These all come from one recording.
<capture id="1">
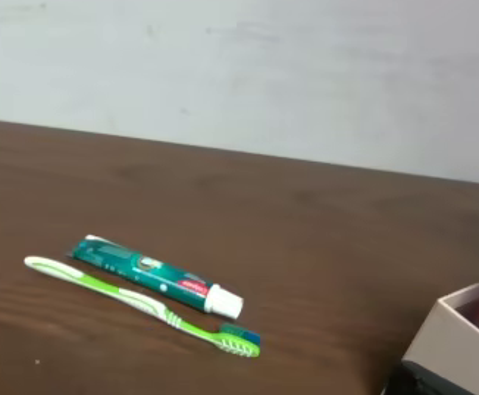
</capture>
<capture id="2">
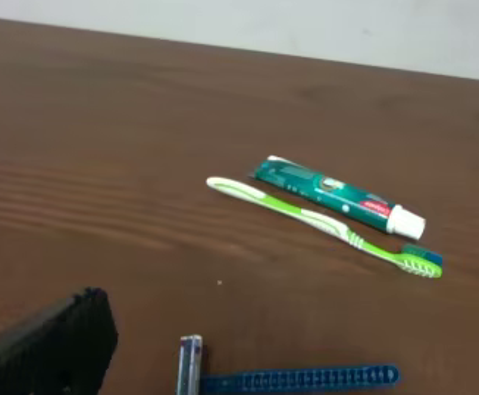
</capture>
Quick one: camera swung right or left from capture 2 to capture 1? right
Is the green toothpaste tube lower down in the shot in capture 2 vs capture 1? no
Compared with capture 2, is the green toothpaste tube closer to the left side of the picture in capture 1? yes
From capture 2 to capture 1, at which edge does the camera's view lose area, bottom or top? bottom
